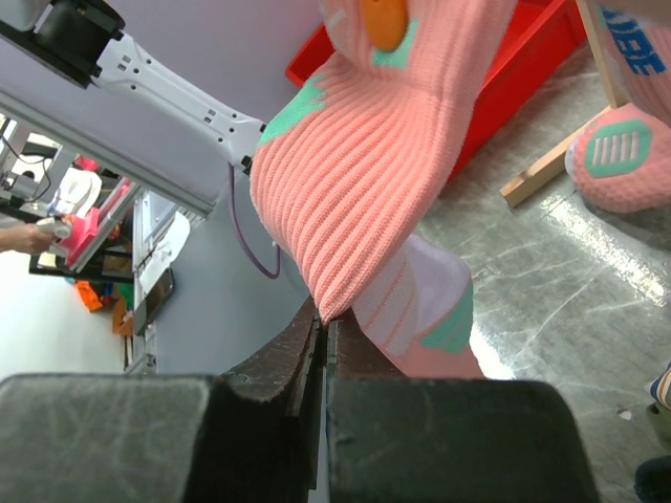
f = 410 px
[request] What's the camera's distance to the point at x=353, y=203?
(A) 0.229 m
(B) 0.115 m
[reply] B
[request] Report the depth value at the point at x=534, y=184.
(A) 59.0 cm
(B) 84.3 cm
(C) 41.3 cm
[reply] C
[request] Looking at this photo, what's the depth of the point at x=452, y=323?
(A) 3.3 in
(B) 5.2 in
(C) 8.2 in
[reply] C
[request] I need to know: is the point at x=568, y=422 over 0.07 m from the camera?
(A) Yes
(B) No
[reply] B
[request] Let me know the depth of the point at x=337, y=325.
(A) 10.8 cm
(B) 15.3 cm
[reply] A
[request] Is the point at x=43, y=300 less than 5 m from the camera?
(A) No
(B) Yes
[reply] B
